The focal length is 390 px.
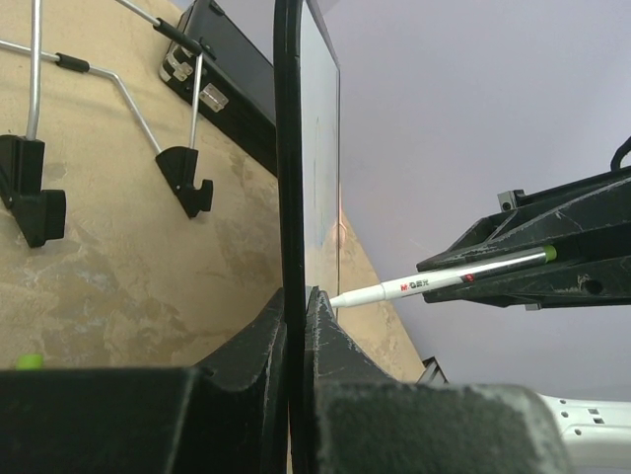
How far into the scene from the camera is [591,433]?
0.369 m

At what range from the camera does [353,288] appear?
24.32 inches

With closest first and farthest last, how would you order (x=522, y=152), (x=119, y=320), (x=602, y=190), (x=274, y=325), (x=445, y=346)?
(x=274, y=325), (x=602, y=190), (x=119, y=320), (x=522, y=152), (x=445, y=346)

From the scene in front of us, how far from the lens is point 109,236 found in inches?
11.50

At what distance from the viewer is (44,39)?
0.340 meters

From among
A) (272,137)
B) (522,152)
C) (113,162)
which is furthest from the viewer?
(522,152)

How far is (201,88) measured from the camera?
0.468 meters

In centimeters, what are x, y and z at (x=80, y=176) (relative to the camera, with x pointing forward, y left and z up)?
(29.7, 18.8, 5.0)

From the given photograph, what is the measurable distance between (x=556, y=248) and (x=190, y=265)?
0.283 meters

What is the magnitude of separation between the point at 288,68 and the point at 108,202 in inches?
10.87

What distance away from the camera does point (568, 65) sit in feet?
1.973

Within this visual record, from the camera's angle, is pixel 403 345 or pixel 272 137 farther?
pixel 403 345

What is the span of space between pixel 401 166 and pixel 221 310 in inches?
19.54

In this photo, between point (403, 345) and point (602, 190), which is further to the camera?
point (403, 345)

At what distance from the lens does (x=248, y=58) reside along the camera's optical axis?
573 mm

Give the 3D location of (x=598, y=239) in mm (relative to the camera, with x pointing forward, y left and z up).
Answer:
(199, -145, 0)

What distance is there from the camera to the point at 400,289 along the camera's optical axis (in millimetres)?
194

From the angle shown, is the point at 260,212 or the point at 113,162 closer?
the point at 113,162

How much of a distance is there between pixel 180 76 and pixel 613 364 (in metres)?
0.749

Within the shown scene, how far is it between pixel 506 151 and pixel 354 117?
0.293 metres

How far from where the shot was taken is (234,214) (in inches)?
17.50

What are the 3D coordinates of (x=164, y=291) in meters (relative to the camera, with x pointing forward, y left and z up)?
(0.307, 0.127, -0.041)

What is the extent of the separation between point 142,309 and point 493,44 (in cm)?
68.1
